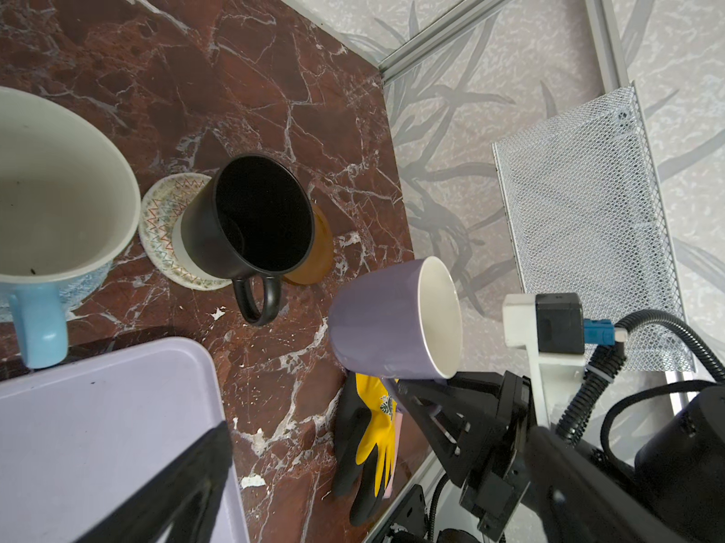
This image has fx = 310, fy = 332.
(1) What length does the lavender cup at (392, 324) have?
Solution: Approx. 4.5in.
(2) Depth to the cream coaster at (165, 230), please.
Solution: Approx. 10.7in.
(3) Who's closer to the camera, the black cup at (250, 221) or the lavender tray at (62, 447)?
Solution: The lavender tray.
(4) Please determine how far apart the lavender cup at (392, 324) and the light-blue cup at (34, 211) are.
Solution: Approx. 10.0in.
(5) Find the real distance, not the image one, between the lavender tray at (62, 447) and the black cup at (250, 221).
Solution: Approx. 8.1in.
